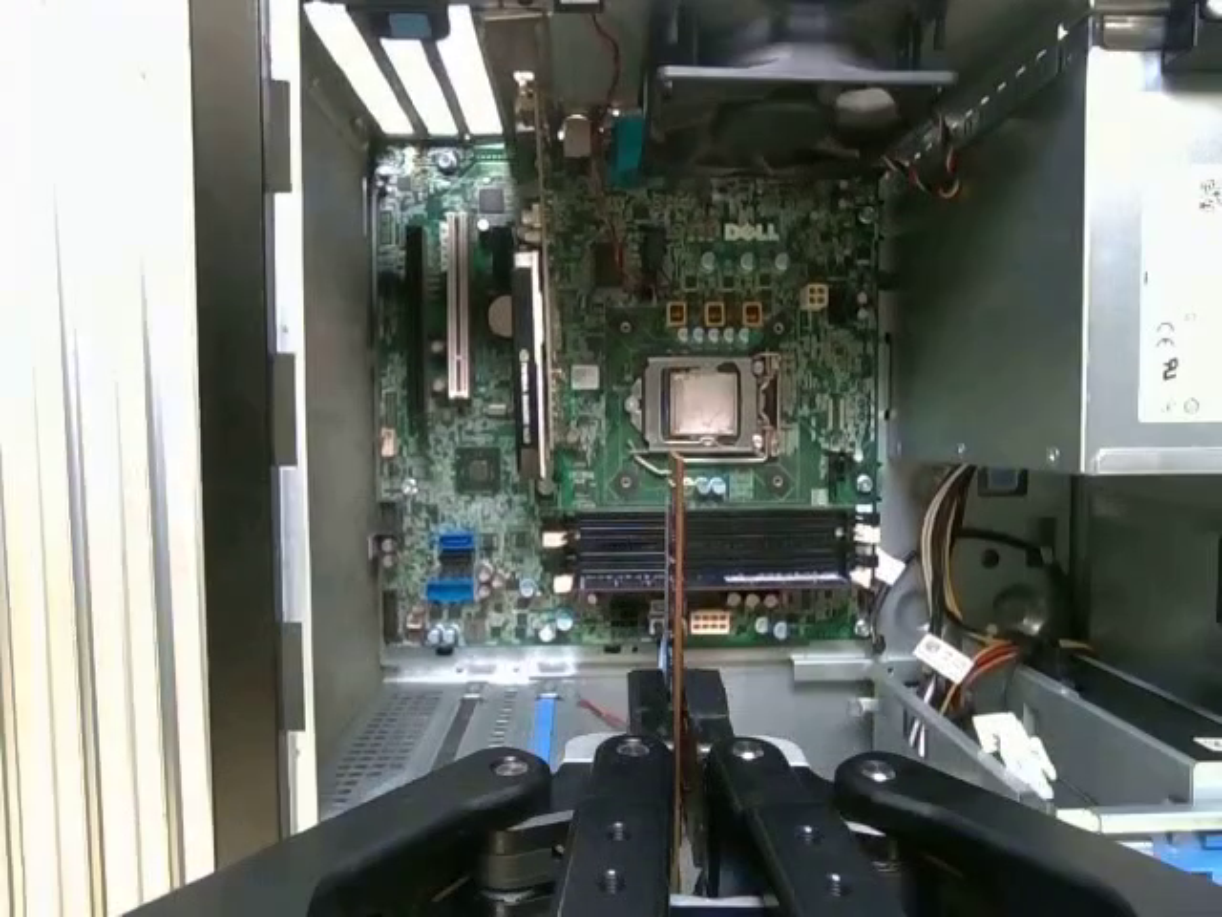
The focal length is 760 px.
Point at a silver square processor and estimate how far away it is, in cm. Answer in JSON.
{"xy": [701, 411], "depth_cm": 36.5}
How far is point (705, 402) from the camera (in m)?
0.365
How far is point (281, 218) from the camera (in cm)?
21.2
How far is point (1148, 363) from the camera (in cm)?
23.2
